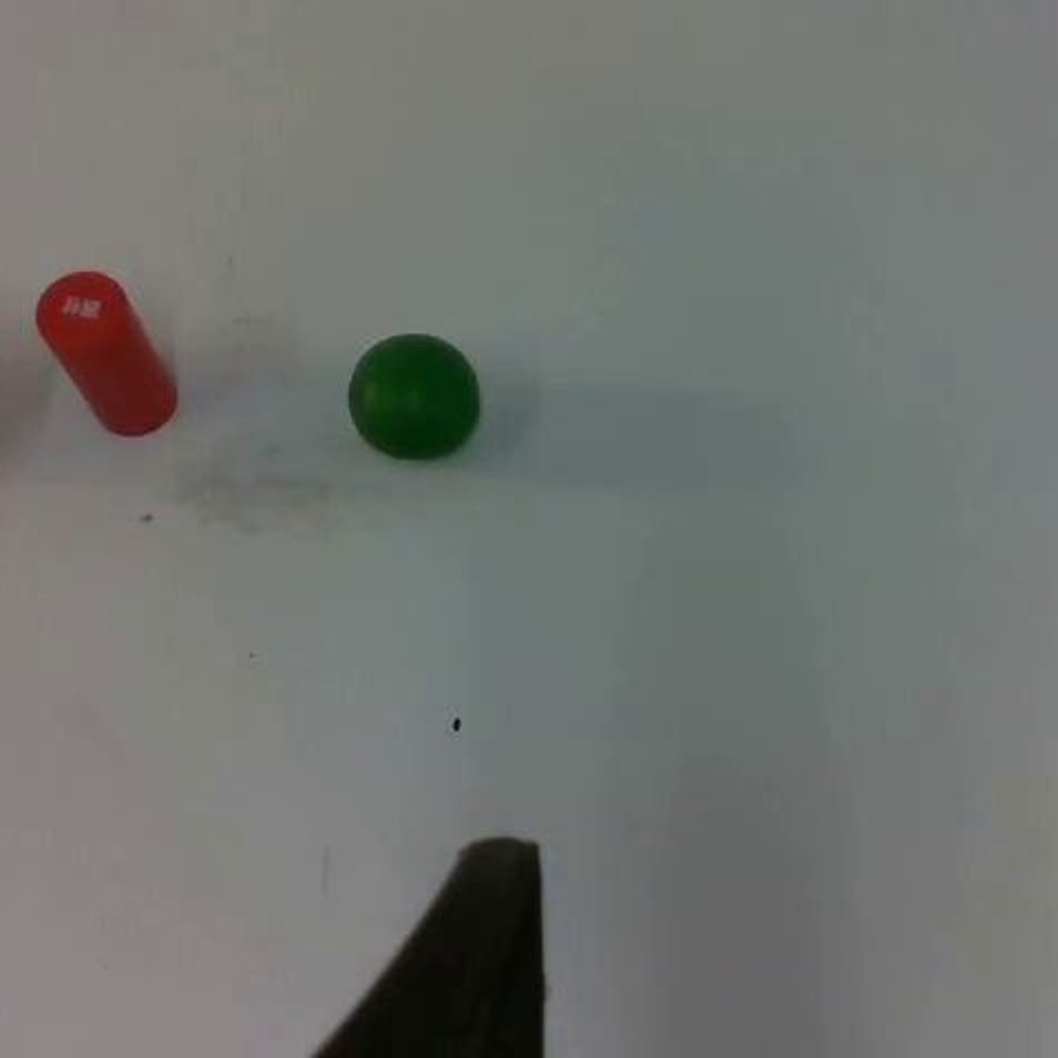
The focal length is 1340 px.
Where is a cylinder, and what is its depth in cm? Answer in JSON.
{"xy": [89, 328], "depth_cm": 42.7}
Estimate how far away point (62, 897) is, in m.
0.413
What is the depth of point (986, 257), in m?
0.520
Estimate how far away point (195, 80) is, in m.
0.546
